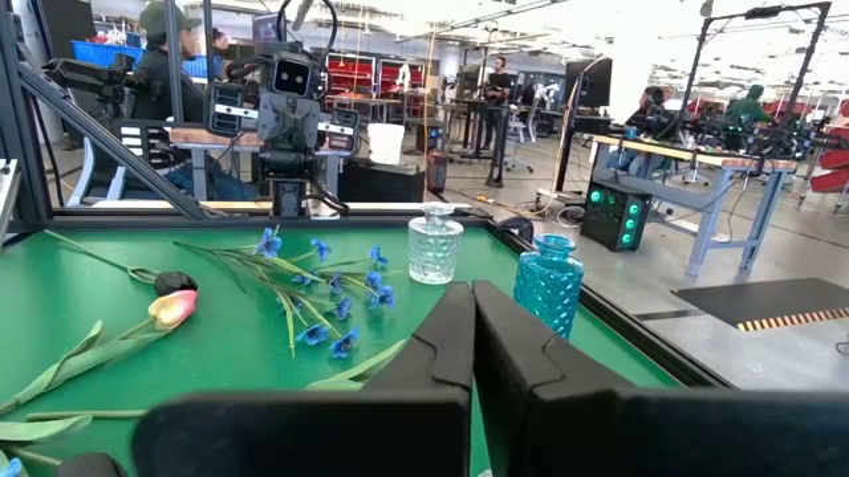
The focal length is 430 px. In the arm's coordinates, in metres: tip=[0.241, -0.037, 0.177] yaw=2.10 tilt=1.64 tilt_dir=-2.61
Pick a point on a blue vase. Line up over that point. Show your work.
Blue vase: at (549, 276)
Spot straight below the gripper: below the image
Error right in the image ≈ 0.097 m
Error up in the image ≈ 0.214 m
Image right, in the arm's axes = (cos(yaw), sin(yaw)) = (cos(2.10), sin(2.10)) = (-0.505, 0.863)
Image up, in the arm's axes = (-sin(yaw), cos(yaw)) = (-0.863, -0.505)
Move = error right · image right + error up · image up = 0.097 · (-0.505, 0.863) + 0.214 · (-0.863, -0.505) = (-0.234, -0.024) m
New position = tip + move = (0.241, -0.037) + (-0.234, -0.024) = (0.007, -0.061) m
Distance to move = √((-0.234)² + (-0.024)²) = 0.235 m
Lined up before the move (within 0.02 m)? 0.235 ≥ 0.02, so no
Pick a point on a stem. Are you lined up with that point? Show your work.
Stem: at (101, 415)
Spot straight below the gripper: below the image
Error right in the image ≈ -0.225 m
Error up in the image ≈ 0.156 m
Image right, in the arm's axes = (cos(yaw), sin(yaw)) = (cos(2.10), sin(2.10)) = (-0.505, 0.863)
Image up, in the arm's axes = (-sin(yaw), cos(yaw)) = (-0.863, -0.505)
Move = error right · image right + error up · image up = -0.225 · (-0.505, 0.863) + 0.156 · (-0.863, -0.505) = (-0.021, -0.273) m
New position = tip + move = (0.241, -0.037) + (-0.021, -0.273) = (0.220, -0.310) m
Distance to move = √((-0.021)² + (-0.273)²) = 0.274 m
Lined up (within 0.02 m)? 0.274 ≥ 0.02, so no
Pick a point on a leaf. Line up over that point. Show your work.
Leaf: at (24, 436)
Spot straight below the gripper: below the image
Error right in the image ≈ -0.255 m
Error up in the image ≈ 0.129 m
Image right, in the arm's axes = (cos(yaw), sin(yaw)) = (cos(2.10), sin(2.10)) = (-0.505, 0.863)
Image up, in the arm's axes = (-sin(yaw), cos(yaw)) = (-0.863, -0.505)
Move = error right · image right + error up · image up = -0.255 · (-0.505, 0.863) + 0.129 · (-0.863, -0.505) = (0.017, -0.285) m
New position = tip + move = (0.241, -0.037) + (0.017, -0.285) = (0.258, -0.322) m
Distance to move = √(0.017² + (-0.285)²) = 0.286 m
Lined up before the move (within 0.02 m)? 0.286 ≥ 0.02, so no
